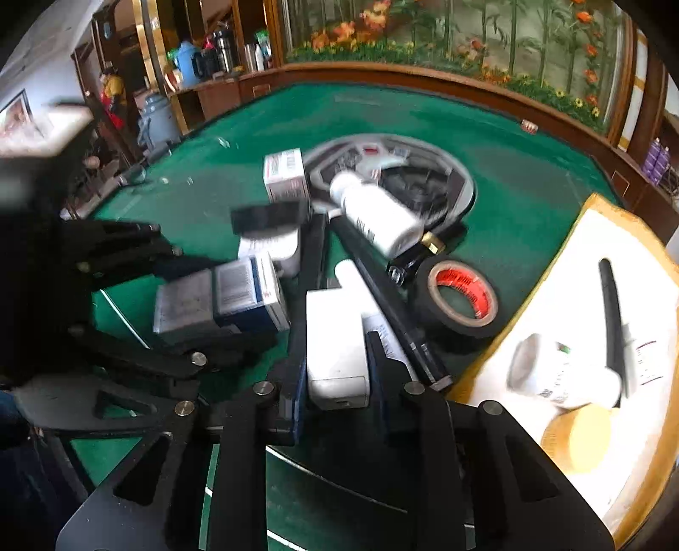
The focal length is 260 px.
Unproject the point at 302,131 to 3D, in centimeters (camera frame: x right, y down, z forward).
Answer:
(-5.3, -22.7, 35.9)

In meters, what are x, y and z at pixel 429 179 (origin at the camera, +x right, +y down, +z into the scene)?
(0.082, -0.087, 0.211)

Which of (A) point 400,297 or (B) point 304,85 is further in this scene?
(B) point 304,85

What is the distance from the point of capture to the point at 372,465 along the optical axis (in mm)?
111

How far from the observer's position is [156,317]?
0.404ft

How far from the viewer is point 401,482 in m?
0.103

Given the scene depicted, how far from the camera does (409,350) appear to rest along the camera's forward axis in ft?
0.451

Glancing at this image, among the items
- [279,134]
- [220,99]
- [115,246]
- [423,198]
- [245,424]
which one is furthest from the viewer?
[220,99]

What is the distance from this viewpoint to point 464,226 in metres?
0.190

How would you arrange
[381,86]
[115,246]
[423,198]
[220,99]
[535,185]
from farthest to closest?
[220,99] → [381,86] → [535,185] → [423,198] → [115,246]

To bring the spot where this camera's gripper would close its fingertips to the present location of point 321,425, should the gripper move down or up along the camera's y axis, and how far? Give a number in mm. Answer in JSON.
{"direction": "down", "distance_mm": 43}

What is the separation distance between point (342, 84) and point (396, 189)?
1.876 feet

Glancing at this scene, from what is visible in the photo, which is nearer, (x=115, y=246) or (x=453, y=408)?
(x=453, y=408)

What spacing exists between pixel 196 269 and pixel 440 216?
0.182m

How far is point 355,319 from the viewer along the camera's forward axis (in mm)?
110

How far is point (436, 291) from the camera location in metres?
0.144

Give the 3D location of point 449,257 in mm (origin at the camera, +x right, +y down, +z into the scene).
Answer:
(75, -13, 163)

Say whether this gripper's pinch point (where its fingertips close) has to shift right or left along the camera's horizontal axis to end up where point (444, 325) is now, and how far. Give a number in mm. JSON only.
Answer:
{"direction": "right", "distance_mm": 56}

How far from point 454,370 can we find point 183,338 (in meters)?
0.156

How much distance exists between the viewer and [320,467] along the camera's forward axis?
112 millimetres

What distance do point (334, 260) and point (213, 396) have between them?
0.128 m

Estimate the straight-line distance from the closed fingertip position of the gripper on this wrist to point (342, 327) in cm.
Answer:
2.7

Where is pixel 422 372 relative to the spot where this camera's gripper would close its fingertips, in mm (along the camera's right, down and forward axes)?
(45, 15, 1)

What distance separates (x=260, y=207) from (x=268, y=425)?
140mm

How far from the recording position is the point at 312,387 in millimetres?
94

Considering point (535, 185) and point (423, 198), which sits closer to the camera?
point (423, 198)

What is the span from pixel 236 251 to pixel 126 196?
0.968 feet
